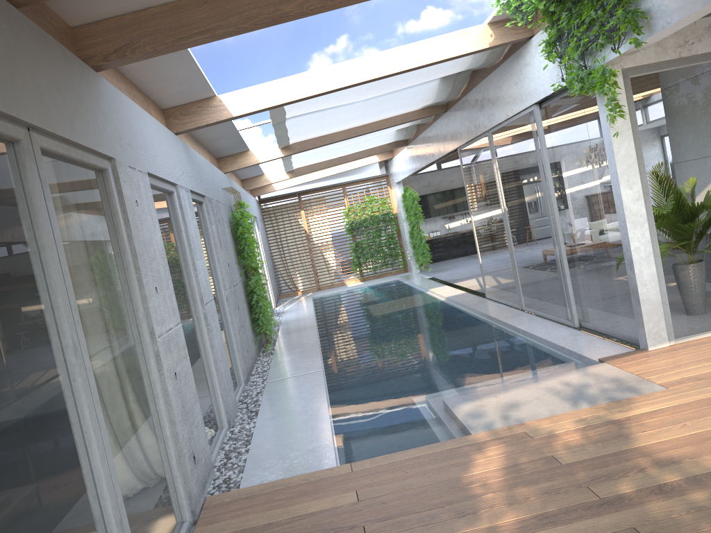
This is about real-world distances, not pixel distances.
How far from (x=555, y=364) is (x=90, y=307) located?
473 centimetres

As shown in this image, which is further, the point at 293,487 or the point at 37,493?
the point at 293,487

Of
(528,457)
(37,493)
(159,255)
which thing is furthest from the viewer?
(159,255)

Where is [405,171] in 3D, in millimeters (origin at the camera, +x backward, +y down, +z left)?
(-16160, -2506, -1321)

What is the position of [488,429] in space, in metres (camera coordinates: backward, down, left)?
(-4.72, 1.25, -1.02)

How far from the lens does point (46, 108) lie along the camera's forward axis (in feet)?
9.84

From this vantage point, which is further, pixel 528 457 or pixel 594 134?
pixel 594 134

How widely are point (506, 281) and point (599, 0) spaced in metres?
5.25

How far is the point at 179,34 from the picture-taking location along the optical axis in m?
4.07

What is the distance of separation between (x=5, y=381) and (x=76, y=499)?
0.68 m

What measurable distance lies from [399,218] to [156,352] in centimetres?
1508

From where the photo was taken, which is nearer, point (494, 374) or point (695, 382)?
point (695, 382)

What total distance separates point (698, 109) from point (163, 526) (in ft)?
19.0

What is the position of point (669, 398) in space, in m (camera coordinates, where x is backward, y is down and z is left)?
(-4.57, 0.98, -2.33)

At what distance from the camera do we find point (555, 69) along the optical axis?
6.56 metres

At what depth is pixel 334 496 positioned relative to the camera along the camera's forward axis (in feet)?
13.4

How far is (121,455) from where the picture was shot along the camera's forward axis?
3228mm

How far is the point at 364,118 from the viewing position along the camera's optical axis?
996cm

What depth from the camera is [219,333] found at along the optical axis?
6611mm

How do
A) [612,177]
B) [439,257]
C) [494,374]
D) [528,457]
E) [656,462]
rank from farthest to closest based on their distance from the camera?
[439,257], [494,374], [612,177], [528,457], [656,462]

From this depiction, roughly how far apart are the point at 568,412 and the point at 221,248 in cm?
509

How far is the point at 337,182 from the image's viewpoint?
18974 millimetres

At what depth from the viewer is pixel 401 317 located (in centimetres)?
1127
